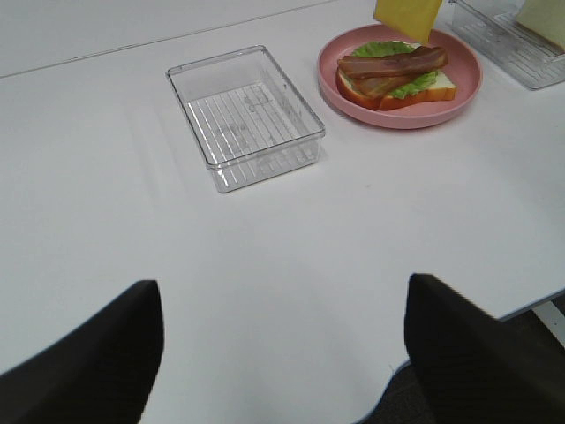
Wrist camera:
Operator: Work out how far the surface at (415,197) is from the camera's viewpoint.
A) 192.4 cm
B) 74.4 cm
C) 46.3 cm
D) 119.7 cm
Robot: C
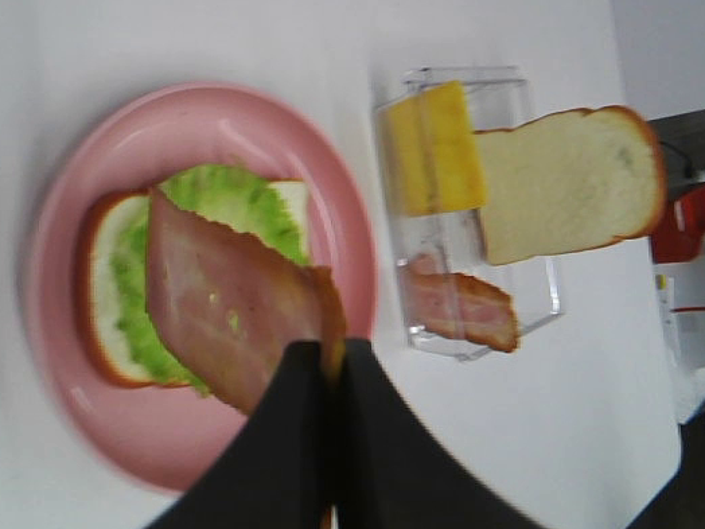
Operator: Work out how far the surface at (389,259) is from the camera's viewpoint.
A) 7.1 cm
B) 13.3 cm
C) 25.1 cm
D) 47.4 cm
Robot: D
